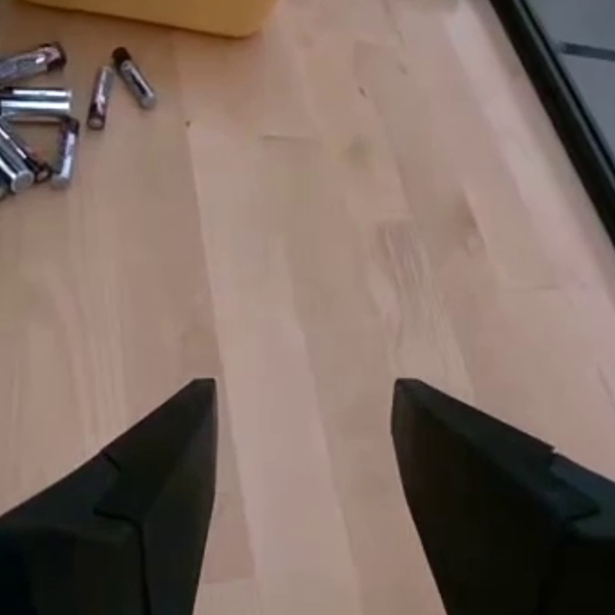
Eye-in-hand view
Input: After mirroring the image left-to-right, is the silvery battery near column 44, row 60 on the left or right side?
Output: Right.
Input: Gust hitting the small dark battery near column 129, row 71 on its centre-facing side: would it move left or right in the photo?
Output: Left.
